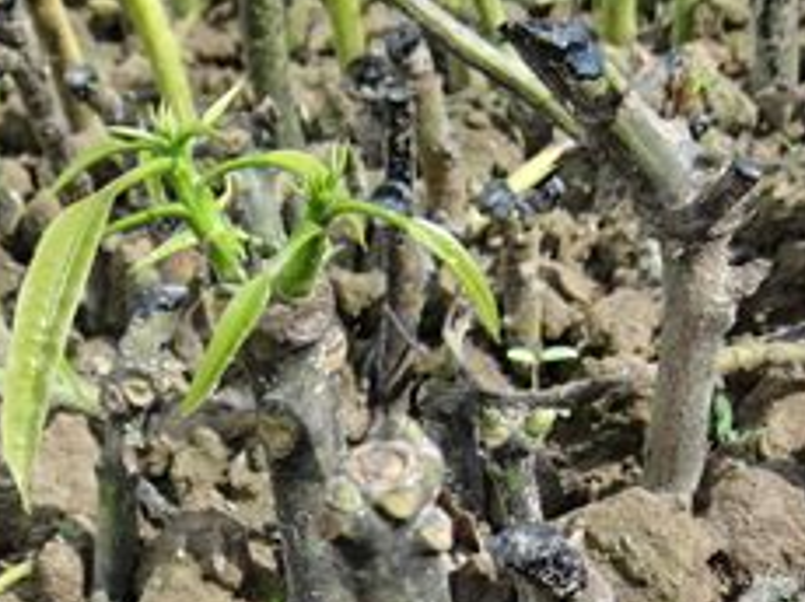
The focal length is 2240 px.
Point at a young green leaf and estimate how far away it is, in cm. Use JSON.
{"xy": [47, 327], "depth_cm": 33.2}
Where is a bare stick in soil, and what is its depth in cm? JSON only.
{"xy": [677, 229], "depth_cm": 41.5}
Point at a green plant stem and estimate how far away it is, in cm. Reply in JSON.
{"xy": [309, 558], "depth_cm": 37.8}
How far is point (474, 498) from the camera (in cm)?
47.6
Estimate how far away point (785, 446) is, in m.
0.482
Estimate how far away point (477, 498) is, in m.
0.476
